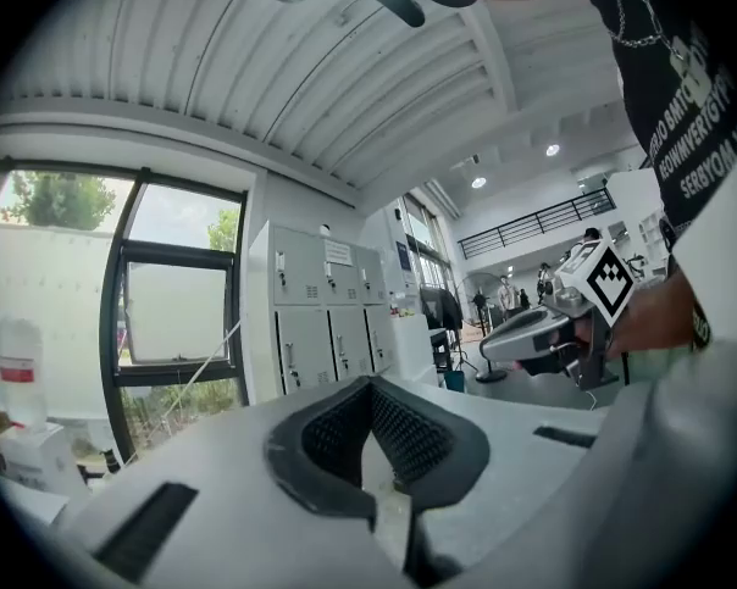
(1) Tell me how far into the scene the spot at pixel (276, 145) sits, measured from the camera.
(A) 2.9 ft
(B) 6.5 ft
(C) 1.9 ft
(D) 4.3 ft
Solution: D
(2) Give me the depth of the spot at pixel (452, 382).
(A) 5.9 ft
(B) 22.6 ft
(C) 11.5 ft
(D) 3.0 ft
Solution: A
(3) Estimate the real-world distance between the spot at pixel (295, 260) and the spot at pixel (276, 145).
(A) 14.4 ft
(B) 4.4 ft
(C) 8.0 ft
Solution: B
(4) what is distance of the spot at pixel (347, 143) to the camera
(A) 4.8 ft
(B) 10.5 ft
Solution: A
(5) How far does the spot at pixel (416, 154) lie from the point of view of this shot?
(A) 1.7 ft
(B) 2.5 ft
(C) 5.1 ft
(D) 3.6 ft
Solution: C
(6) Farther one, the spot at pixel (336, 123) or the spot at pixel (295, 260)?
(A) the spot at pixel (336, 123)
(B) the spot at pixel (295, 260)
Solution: A
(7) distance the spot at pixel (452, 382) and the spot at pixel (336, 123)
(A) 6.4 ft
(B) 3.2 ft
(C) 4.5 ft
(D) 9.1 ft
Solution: D
